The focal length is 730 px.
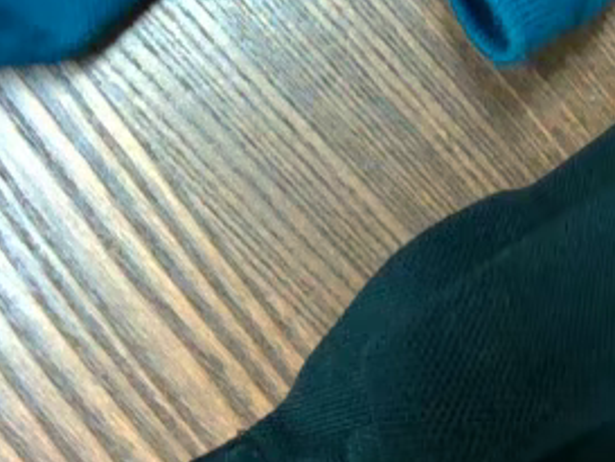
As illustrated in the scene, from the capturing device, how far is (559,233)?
137 mm

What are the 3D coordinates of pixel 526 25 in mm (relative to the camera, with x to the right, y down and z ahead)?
(36, -34, 119)

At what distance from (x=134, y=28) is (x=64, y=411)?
0.254 ft

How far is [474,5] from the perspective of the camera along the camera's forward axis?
5.04 inches

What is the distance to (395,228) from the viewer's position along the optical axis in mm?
148

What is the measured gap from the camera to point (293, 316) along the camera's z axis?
151 mm

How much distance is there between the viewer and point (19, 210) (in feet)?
0.501

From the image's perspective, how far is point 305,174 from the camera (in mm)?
149

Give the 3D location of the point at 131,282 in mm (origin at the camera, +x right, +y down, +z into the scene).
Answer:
(-34, 10, 152)

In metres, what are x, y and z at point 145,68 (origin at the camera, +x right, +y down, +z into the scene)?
(-0.031, -0.031, 0.149)

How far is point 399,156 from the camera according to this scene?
147mm

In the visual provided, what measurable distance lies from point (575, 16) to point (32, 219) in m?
0.110

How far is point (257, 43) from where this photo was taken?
0.483ft

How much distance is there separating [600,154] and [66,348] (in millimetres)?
114

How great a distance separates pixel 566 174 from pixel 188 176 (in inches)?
2.97

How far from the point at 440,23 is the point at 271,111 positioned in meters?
0.038

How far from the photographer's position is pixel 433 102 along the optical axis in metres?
0.146

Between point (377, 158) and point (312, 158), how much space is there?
13 mm
